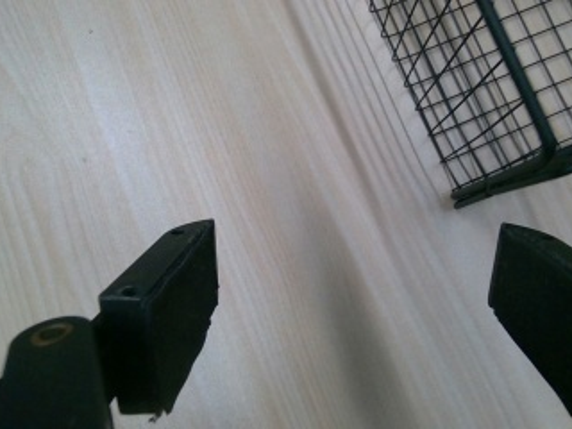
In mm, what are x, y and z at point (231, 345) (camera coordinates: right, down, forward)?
(-23, 57, 169)

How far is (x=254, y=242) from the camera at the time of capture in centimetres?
17.3

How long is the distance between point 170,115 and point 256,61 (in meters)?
0.047

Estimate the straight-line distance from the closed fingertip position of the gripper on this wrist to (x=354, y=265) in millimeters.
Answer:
63

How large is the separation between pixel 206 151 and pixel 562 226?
6.53 inches

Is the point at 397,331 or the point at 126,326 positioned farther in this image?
the point at 397,331

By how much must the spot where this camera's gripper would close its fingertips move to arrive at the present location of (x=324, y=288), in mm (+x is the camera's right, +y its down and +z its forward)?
(0, 26, 59)

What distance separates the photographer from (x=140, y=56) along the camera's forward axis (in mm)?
185

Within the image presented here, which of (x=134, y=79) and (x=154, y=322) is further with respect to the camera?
(x=134, y=79)

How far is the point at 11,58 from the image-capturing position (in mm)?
187

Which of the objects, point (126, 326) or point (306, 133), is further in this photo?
point (306, 133)

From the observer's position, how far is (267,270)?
172 mm

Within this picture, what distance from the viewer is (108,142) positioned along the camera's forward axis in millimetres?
181

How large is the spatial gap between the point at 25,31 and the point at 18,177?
0.226 ft

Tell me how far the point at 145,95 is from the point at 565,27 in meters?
0.201

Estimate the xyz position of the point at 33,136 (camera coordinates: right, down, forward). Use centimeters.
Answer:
(-11.3, -3.5, 18.3)

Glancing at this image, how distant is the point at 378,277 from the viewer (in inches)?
6.67

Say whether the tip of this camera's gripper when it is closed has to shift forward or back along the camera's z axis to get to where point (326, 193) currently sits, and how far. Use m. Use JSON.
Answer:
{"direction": "forward", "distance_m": 0.063}

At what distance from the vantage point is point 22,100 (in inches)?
7.27

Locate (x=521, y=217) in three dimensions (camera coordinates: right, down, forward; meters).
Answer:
(0.108, 0.001, 0.169)

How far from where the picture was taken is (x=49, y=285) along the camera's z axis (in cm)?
17.6

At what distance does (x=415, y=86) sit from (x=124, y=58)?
5.34 inches

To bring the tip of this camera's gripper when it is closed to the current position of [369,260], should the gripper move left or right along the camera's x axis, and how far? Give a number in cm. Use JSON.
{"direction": "right", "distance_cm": 1.9}

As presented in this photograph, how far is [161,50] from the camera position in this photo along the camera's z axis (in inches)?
7.26
